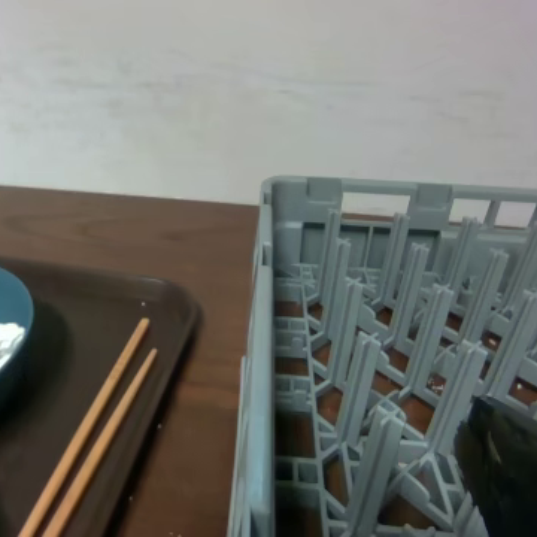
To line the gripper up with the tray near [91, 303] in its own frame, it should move 0.109 m left and 0.133 m down.
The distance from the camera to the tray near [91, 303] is 0.420 m.
